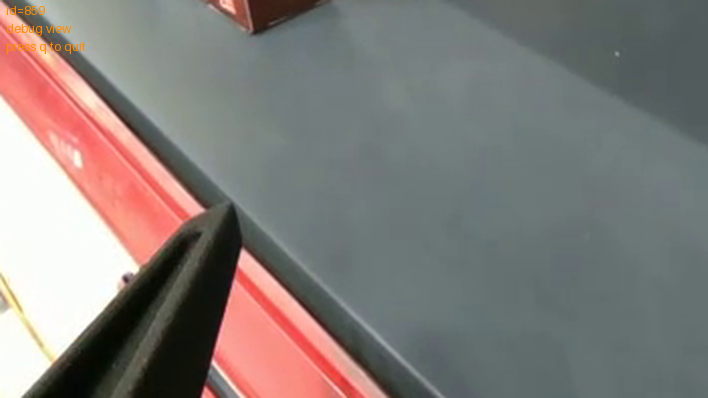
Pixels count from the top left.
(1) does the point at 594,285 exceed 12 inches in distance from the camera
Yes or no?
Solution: no
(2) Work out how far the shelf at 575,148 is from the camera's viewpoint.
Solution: about 8.9 inches
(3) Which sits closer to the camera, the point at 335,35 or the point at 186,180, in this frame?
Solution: the point at 186,180
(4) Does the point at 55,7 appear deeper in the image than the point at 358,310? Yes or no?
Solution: yes
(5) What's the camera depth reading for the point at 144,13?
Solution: about 12.1 inches
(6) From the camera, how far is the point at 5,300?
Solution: about 51.2 inches
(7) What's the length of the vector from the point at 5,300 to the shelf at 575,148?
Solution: about 51.3 inches
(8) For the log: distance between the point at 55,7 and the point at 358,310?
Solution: about 8.4 inches
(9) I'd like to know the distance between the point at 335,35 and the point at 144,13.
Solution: about 3.4 inches
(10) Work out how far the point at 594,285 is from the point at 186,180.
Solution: about 5.6 inches
